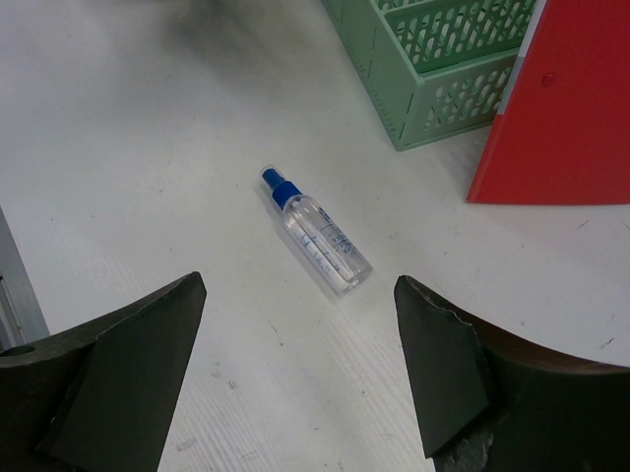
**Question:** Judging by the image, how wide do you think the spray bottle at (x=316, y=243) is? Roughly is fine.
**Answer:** ~37 millimeters

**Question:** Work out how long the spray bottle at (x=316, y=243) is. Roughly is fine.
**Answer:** ~132 millimeters

